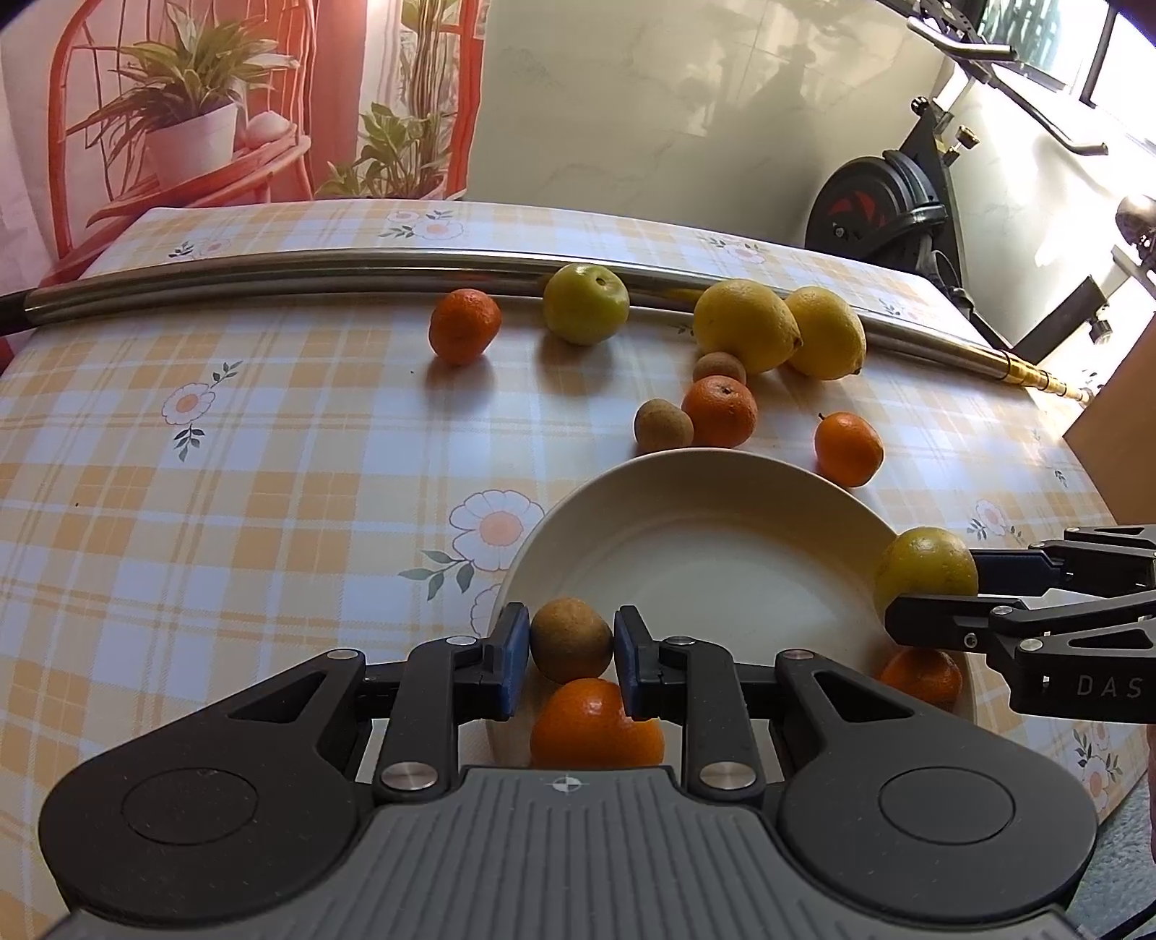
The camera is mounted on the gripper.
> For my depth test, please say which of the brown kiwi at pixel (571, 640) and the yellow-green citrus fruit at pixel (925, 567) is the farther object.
the yellow-green citrus fruit
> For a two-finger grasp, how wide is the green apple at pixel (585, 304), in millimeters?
~47 mm
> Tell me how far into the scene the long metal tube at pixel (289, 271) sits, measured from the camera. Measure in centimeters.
~27.8 cm
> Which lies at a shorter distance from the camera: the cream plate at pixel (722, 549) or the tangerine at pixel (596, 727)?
the tangerine
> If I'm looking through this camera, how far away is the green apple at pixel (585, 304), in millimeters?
~272 mm
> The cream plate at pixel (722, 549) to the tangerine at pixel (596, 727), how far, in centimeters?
~11.6 cm
